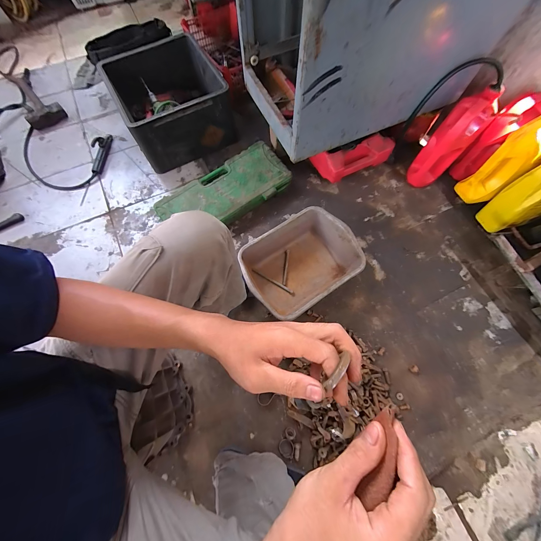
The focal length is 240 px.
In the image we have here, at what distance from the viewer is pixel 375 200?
925mm

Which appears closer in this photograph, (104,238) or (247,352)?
(247,352)

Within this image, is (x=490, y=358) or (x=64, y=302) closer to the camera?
(x=64, y=302)

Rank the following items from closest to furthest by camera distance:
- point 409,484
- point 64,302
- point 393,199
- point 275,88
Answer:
point 409,484
point 64,302
point 275,88
point 393,199

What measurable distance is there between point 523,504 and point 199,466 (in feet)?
2.780

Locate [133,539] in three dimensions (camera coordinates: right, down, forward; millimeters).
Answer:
(-165, 325, 286)

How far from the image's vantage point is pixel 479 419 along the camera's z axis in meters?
0.664

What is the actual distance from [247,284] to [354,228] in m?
0.471

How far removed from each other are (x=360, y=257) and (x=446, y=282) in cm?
34.7

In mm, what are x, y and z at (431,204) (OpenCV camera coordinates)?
(610, -252, 910)

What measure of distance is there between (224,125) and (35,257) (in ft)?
2.877

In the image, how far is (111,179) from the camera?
94.8cm

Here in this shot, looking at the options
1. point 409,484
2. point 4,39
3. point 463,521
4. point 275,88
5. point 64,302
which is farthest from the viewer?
point 4,39

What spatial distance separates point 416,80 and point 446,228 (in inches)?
19.46

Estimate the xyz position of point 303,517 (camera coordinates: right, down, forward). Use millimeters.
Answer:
(24, 184, 178)

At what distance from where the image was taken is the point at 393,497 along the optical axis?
0.166 meters

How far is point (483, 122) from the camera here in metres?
0.713

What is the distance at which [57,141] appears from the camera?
100.3 cm

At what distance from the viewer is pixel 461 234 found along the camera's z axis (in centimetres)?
86.9

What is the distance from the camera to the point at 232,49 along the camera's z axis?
3.779 feet

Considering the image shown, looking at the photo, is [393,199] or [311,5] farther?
[393,199]

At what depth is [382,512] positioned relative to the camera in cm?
16.4

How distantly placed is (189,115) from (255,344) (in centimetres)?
90.5
